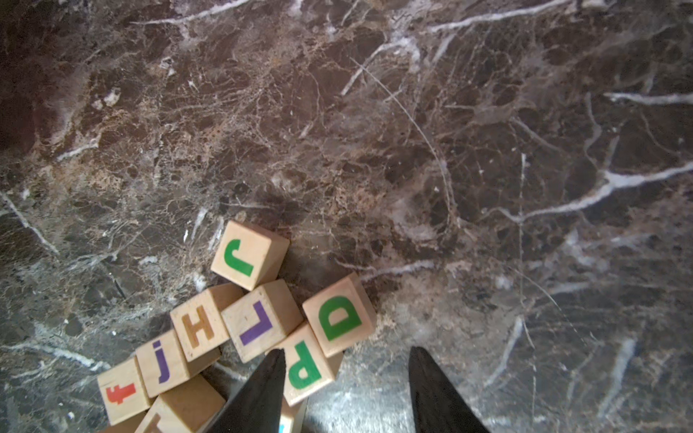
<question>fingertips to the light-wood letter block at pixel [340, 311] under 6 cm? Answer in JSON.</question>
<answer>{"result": true}</answer>
